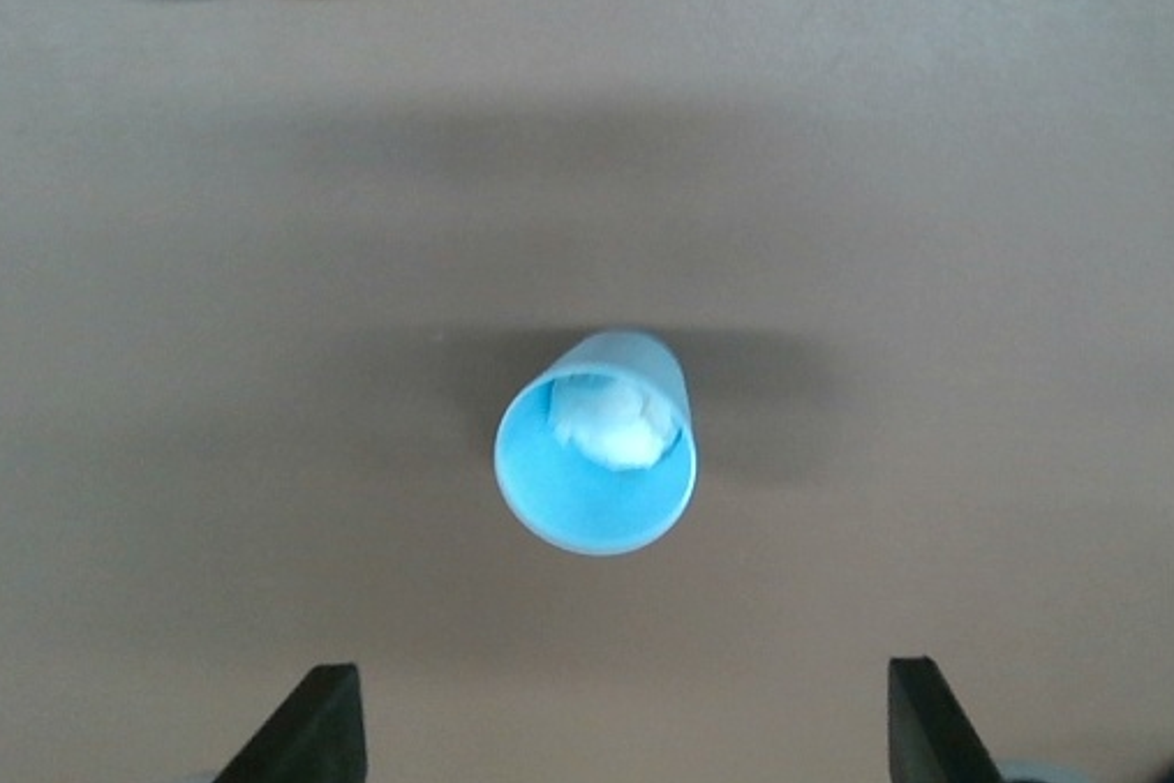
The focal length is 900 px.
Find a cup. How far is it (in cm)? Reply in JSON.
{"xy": [597, 451], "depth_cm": 39.6}
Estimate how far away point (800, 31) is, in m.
0.357
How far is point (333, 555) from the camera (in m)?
0.453
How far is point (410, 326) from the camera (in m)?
0.411
